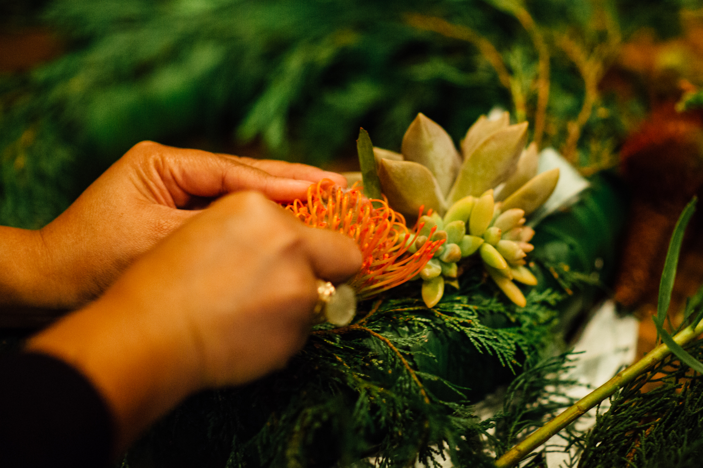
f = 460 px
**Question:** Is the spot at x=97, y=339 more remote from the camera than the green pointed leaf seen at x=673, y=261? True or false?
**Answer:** false

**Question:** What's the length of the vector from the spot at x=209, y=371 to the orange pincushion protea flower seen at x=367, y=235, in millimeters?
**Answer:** 95mm

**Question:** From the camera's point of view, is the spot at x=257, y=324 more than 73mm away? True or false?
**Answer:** true

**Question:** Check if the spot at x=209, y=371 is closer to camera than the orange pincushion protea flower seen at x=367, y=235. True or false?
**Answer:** true

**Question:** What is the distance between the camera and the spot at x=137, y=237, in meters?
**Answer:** 0.24m

